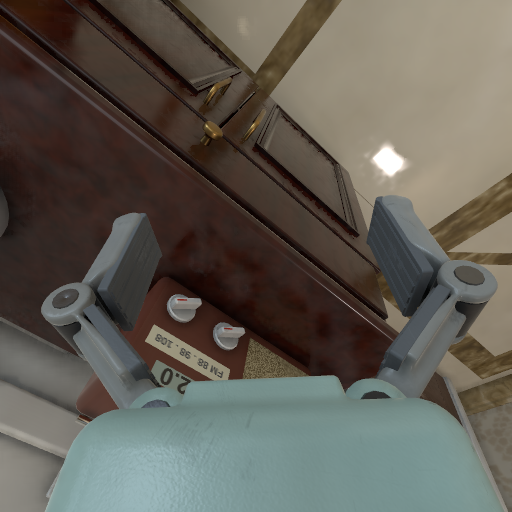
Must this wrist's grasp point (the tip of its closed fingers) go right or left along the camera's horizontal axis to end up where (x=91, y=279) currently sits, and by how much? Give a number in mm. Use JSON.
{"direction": "left", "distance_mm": 57}

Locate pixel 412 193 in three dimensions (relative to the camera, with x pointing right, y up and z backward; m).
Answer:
(0.576, 0.230, -1.111)

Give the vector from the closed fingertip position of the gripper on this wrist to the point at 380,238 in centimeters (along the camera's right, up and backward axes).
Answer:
(4.9, -0.6, 1.2)

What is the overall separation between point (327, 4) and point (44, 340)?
1.08m

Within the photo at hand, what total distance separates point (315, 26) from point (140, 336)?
0.97 metres

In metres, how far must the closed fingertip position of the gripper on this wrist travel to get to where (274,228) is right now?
0.27

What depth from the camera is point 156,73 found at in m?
0.45

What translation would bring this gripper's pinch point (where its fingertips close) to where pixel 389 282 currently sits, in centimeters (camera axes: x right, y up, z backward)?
(4.9, -2.4, 1.9)

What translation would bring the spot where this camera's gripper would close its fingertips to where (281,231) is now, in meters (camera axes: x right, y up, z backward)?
(0.032, 0.020, -0.272)

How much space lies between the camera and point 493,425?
1.53 metres

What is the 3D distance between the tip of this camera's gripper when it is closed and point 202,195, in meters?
0.22

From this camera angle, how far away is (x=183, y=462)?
0.05 meters

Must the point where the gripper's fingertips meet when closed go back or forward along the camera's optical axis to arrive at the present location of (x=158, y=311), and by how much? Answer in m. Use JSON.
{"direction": "forward", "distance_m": 0.224}

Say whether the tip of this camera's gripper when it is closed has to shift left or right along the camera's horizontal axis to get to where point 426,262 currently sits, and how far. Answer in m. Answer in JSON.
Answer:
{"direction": "right", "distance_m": 0.051}

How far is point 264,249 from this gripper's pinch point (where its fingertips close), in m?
0.23

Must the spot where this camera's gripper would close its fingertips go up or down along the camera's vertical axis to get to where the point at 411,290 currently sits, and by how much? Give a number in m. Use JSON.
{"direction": "down", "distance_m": 0.025}

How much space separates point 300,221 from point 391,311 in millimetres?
1184

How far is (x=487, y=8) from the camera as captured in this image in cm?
80.2

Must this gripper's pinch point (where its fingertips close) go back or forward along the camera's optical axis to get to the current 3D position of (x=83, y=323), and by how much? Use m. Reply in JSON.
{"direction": "back", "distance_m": 0.048}

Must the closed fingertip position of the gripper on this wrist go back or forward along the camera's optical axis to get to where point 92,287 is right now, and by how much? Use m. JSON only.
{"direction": "back", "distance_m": 0.034}
